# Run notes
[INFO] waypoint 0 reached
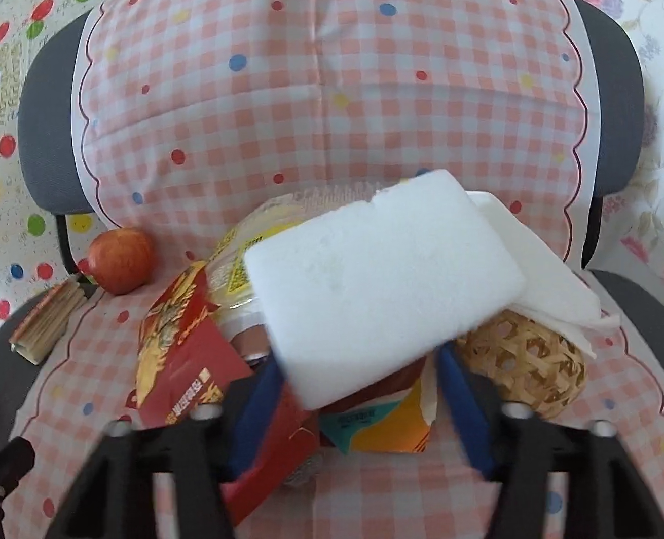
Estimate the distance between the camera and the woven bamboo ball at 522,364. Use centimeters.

11.9cm

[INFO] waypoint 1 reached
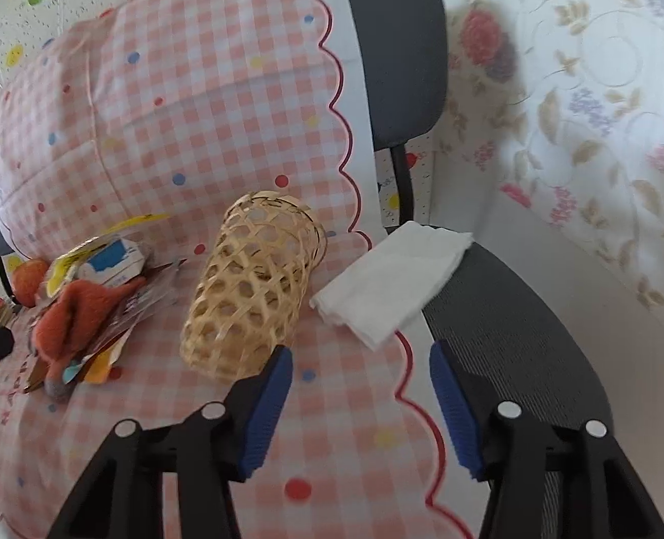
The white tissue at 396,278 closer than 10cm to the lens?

no

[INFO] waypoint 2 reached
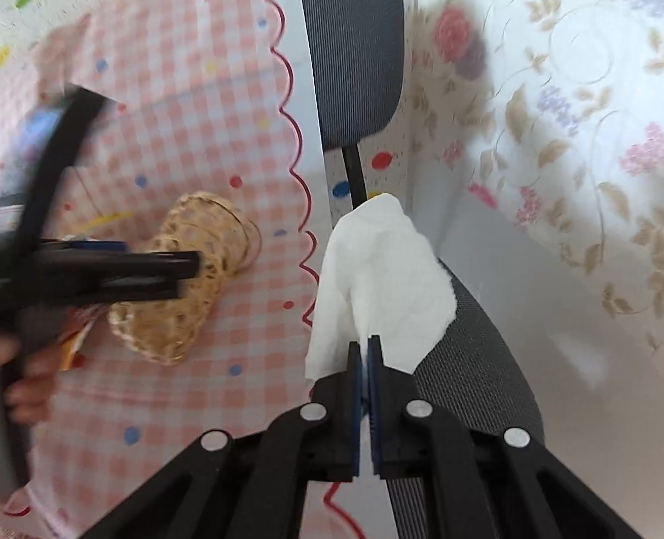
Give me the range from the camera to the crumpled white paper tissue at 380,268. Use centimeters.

14.2cm

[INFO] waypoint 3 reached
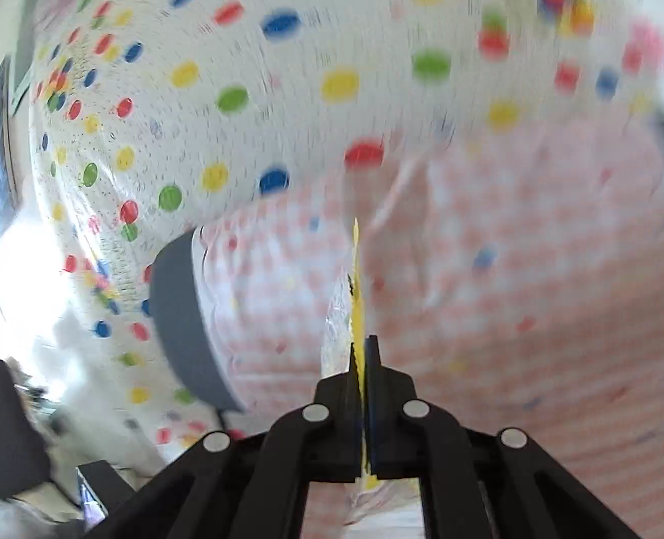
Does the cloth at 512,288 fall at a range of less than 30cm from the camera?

yes

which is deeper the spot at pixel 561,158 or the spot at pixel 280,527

the spot at pixel 561,158

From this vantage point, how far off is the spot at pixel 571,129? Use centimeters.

20.6cm

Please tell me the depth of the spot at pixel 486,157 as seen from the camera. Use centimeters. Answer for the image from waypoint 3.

24.1cm

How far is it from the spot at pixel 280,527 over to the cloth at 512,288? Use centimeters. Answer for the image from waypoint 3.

25.7cm

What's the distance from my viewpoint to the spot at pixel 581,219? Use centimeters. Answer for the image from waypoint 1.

33.1cm

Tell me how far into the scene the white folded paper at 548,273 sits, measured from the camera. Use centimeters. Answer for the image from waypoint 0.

14.8cm

